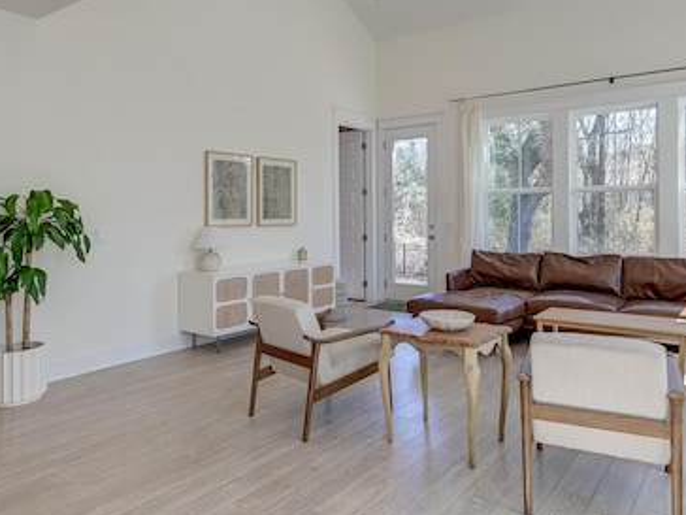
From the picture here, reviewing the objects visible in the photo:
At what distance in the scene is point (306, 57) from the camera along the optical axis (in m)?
6.44

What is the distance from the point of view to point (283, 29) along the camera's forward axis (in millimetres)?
6120

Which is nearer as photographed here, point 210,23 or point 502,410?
point 502,410

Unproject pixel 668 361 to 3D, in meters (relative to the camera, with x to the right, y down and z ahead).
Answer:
(1.31, 0.41, 2.29)

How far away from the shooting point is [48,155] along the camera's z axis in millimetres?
4257

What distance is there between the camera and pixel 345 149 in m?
7.82

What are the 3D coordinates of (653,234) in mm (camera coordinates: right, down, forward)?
(3171, -246, 5671)

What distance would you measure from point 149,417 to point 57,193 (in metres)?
1.92

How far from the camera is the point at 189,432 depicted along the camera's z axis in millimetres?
3404

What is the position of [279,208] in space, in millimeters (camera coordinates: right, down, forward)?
(-694, -562, 6211)

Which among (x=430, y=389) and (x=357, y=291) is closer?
(x=430, y=389)

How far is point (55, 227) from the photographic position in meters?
3.90

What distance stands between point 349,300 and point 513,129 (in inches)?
125

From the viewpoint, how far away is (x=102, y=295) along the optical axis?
470 centimetres

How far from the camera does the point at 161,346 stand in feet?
17.0

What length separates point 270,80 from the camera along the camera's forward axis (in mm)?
5998

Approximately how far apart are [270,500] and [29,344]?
2399 mm

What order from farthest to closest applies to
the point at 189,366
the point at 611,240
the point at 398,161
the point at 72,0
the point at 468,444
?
the point at 398,161
the point at 611,240
the point at 189,366
the point at 72,0
the point at 468,444

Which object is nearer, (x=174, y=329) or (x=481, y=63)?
(x=174, y=329)

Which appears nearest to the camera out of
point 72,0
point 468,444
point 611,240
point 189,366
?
point 468,444

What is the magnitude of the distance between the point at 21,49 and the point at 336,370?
327 centimetres

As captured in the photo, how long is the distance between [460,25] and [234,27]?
280 centimetres

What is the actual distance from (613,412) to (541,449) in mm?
891
